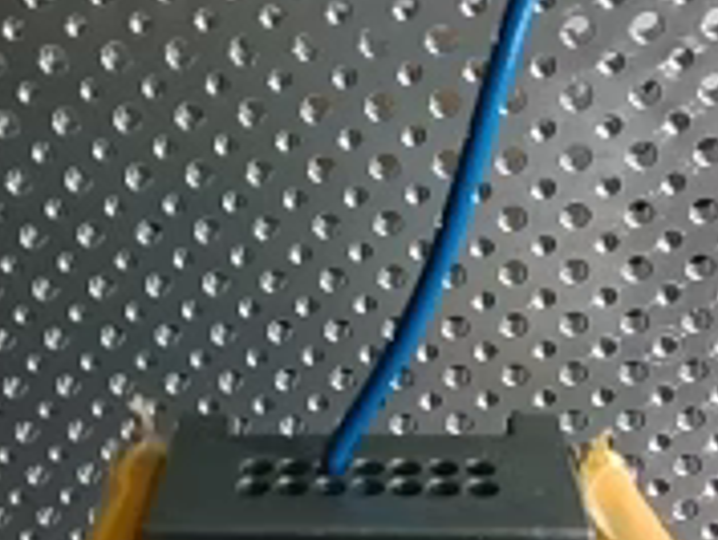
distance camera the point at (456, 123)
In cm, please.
38.1 centimetres

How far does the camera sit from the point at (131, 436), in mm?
440 millimetres

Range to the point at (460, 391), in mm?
428 millimetres

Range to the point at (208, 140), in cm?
38.9 centimetres

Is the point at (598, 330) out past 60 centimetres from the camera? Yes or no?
no

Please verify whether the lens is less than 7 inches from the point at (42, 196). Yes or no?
no

